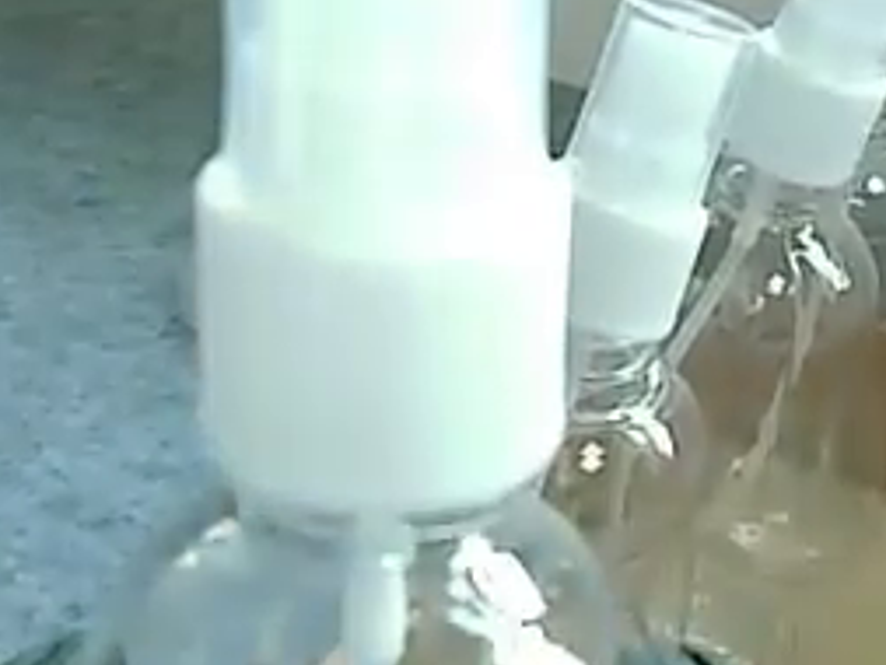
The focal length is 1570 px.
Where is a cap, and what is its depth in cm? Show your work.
Position in the image: (376, 194)
Edges: (225, 120), (544, 120)
Size in the image = 544 - 225 = 319 px
Actual size ≈ 1.9 cm
Distance from the camera = focal length · actual size / size in the image = 1570 · 1.9 / 319 = 9.4 cm
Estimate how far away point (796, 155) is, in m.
0.239
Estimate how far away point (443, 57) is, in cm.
8.7
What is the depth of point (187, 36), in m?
0.551
